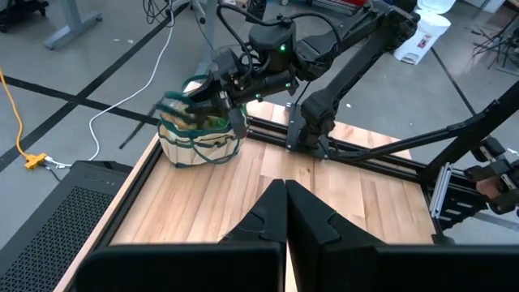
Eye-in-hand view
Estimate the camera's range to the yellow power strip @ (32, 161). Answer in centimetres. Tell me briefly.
142.2 cm or so.

